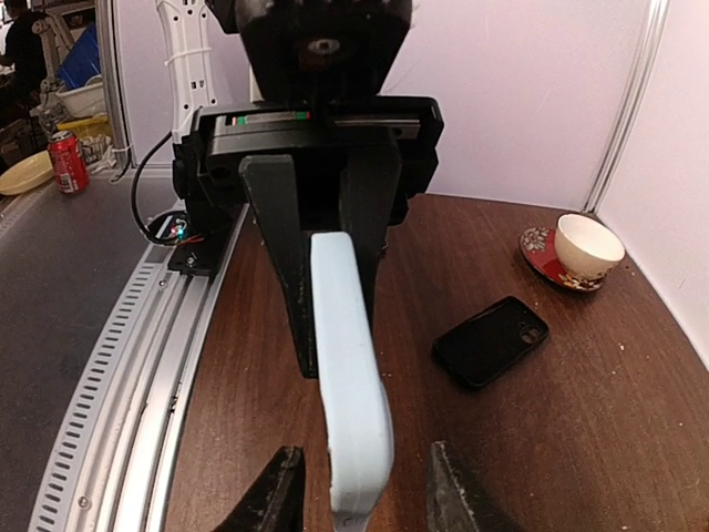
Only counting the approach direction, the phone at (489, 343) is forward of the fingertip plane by 27.4 centimeters.
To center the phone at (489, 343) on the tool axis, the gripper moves 14.5 centimeters right and 15.9 centimeters down.
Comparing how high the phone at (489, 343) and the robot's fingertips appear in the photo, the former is higher.
